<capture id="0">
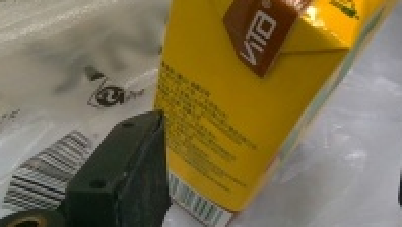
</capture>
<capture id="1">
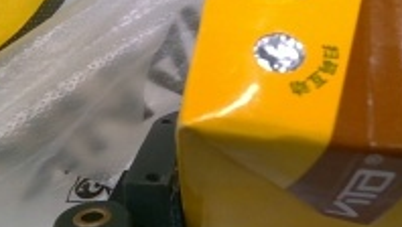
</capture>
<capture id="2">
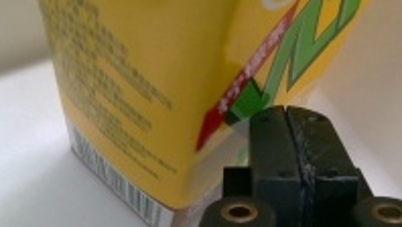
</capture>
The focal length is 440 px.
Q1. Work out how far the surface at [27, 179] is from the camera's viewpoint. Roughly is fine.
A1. 13 centimeters.

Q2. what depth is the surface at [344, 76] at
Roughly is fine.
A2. 14 centimeters.

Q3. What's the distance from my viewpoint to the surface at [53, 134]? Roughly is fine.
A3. 14 centimeters.

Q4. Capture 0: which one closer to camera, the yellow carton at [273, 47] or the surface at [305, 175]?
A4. The yellow carton at [273, 47].

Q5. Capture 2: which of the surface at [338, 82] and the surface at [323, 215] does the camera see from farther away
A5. The surface at [338, 82].

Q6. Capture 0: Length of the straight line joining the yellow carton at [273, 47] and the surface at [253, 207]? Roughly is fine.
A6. 10 centimeters.

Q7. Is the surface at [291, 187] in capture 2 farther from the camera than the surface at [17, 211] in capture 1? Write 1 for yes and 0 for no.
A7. 0

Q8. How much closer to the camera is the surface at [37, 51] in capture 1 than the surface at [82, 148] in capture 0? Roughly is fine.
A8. 4 centimeters.

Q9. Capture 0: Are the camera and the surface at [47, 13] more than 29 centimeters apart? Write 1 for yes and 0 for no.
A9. 0

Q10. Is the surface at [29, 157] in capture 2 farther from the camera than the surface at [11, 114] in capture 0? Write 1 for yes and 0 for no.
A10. 0

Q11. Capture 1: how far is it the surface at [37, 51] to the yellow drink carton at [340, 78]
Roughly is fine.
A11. 10 centimeters.

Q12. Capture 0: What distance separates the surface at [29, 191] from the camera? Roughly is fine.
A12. 16 centimeters.

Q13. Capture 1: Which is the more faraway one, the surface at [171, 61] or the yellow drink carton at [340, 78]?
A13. The surface at [171, 61].

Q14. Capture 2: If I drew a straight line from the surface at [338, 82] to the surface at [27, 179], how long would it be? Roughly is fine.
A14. 10 centimeters.

